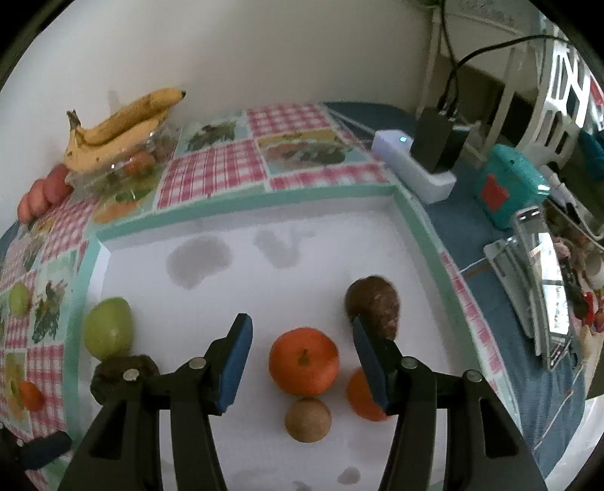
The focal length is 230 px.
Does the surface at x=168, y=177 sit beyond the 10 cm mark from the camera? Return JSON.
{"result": true}

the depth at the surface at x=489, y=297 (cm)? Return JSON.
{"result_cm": 16.2}

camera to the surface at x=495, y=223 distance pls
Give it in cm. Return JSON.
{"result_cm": 20.9}

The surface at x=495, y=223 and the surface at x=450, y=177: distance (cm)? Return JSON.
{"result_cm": 8.5}

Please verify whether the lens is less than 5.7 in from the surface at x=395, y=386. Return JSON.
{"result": true}

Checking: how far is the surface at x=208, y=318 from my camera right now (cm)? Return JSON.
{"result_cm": 15.3}

